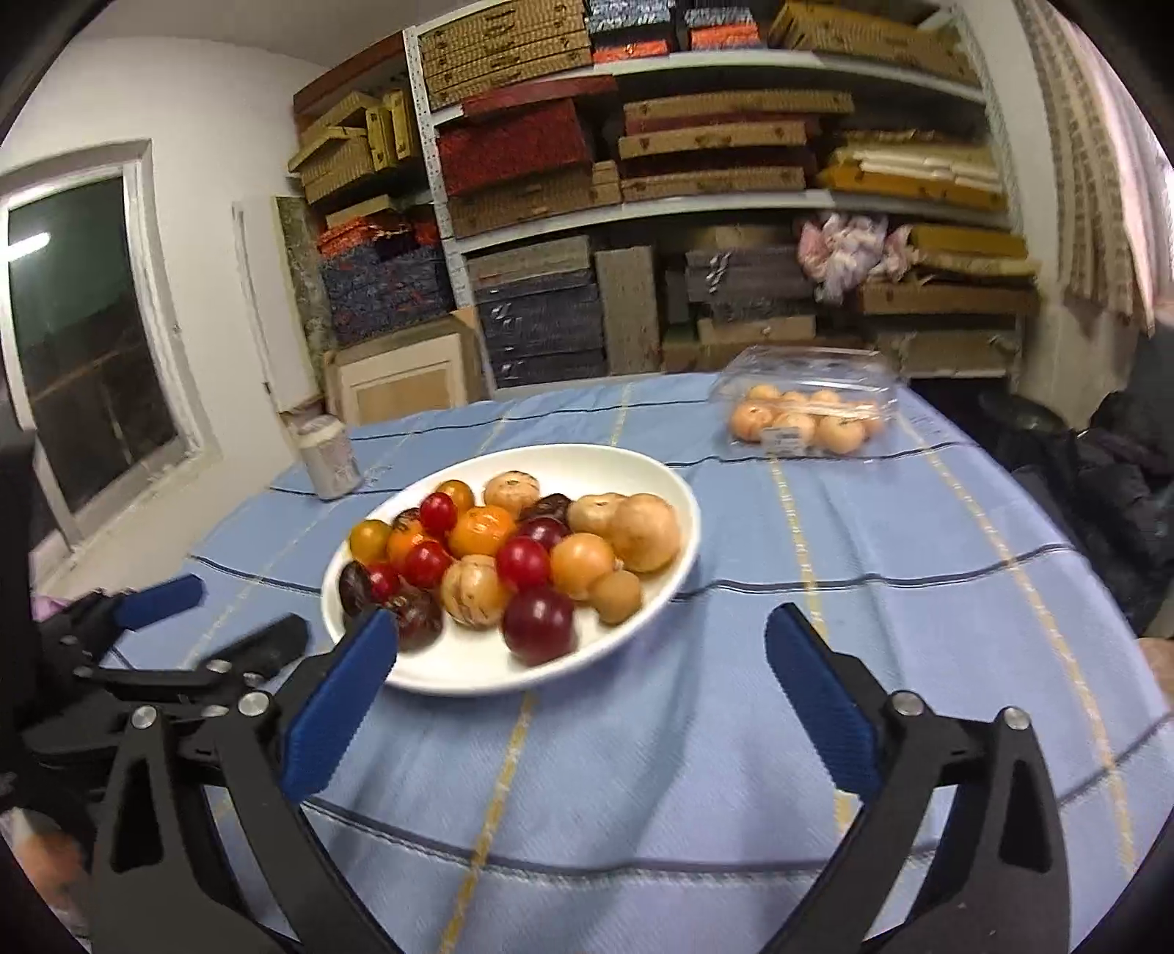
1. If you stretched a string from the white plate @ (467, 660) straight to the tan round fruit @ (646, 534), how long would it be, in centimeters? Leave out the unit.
12.3
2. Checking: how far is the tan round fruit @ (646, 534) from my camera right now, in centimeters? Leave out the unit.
24.9
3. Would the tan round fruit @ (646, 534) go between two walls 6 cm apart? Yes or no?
yes
